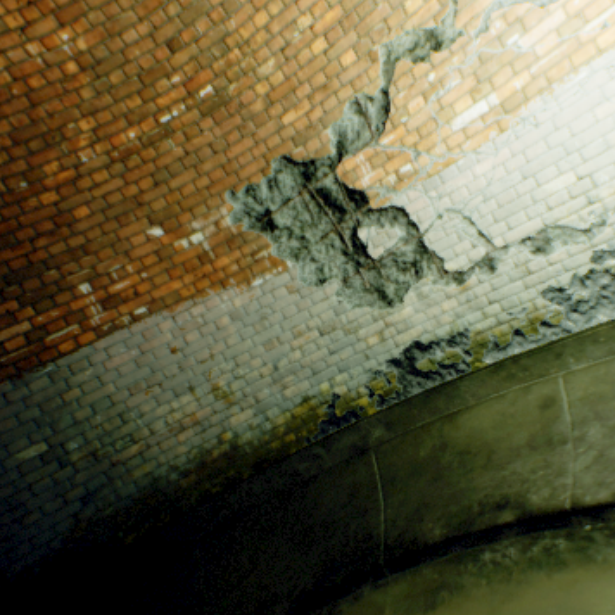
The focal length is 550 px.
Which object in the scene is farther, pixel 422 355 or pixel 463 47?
pixel 422 355

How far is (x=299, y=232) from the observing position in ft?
16.0

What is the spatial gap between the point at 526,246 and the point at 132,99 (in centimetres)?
325

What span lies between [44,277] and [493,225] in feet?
11.9

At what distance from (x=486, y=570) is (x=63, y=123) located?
4394mm

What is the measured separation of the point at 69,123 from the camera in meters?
4.64

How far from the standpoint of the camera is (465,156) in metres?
4.19

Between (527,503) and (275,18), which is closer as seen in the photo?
(527,503)

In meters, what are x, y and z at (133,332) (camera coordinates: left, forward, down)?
(1.47, 4.94, 0.25)

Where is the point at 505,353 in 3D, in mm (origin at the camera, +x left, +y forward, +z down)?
(-1633, 4382, 389)

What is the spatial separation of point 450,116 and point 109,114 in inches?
104

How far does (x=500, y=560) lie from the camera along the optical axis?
2901 millimetres

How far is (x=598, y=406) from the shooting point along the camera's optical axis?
3.54 metres

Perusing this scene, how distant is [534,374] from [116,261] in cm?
358

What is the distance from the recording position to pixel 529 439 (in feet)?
12.2

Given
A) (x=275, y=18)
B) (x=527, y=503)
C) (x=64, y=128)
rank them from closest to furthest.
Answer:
1. (x=527, y=503)
2. (x=275, y=18)
3. (x=64, y=128)

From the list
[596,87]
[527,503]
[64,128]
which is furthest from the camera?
[64,128]

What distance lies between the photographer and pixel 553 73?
12.1ft

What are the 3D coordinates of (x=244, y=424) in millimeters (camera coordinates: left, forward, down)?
(549, 4962, 1070)

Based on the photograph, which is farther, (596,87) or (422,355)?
(422,355)

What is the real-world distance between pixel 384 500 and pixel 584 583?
190 centimetres

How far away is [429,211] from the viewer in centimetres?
445

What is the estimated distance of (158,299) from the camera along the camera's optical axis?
4.97 metres
